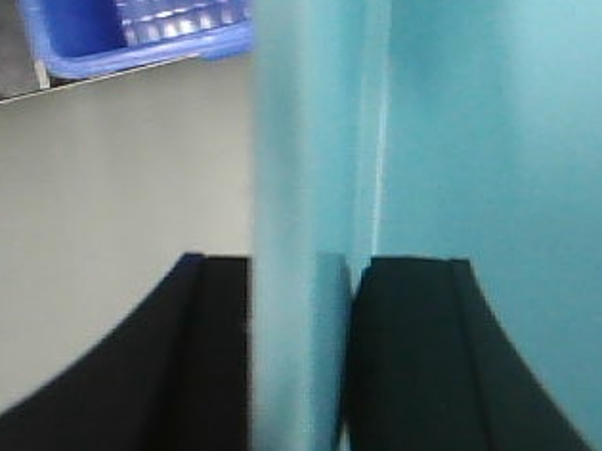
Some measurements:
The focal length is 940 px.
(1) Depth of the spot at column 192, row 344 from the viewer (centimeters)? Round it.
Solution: 10 centimeters.
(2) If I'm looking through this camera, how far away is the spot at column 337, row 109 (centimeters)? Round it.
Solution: 12 centimeters.
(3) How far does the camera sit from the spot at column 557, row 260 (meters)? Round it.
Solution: 0.18 meters.
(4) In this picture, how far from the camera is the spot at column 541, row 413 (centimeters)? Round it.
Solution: 9 centimeters.
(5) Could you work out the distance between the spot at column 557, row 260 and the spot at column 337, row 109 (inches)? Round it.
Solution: 3 inches.
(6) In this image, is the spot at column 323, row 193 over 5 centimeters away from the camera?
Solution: Yes.
